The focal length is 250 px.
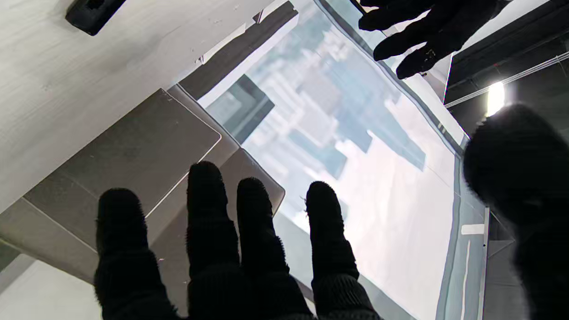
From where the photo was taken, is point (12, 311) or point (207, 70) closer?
point (12, 311)

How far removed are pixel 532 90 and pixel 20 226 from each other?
509.5 centimetres

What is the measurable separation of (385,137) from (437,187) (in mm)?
313

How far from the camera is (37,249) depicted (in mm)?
363

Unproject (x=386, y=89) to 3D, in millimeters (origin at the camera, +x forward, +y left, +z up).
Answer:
(970, -392, 271)

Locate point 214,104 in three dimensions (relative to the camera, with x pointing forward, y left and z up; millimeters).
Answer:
(580, 163, 128)

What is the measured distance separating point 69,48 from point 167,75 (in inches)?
10.30

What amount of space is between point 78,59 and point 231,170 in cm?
33.7

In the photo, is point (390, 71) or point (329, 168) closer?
point (329, 168)

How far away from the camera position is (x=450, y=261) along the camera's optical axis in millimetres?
900

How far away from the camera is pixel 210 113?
0.571 metres

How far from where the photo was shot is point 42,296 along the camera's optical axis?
356mm

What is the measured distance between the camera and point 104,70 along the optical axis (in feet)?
0.978

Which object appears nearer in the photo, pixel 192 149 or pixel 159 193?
pixel 159 193

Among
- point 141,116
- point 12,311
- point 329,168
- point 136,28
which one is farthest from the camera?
point 329,168

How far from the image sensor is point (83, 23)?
21.2 centimetres

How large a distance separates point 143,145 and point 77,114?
152 millimetres

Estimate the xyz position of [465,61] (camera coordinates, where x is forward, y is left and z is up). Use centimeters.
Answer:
(422.4, -306.4, 166.3)

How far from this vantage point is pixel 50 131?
0.298 metres

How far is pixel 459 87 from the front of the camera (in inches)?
171.61

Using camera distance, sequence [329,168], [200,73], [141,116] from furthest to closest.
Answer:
[329,168], [200,73], [141,116]

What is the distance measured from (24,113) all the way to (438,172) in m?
1.158

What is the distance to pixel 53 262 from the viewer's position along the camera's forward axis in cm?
36.9
